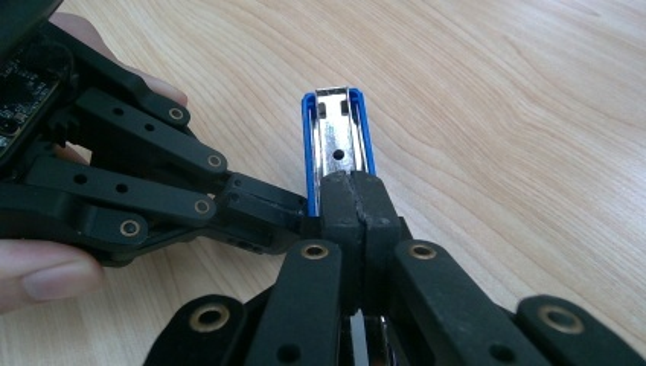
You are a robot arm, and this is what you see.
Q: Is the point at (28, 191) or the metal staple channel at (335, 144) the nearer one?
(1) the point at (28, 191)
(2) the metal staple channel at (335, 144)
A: 1
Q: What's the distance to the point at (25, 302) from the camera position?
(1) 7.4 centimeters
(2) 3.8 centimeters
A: 1
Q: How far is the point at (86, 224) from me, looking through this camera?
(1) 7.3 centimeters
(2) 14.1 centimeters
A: 1
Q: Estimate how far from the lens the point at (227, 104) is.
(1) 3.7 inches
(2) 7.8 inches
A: 2
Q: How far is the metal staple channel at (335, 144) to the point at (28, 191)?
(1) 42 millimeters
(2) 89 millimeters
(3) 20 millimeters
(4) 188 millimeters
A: 2
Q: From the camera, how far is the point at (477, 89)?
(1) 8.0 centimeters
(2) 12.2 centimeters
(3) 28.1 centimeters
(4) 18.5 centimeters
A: 4
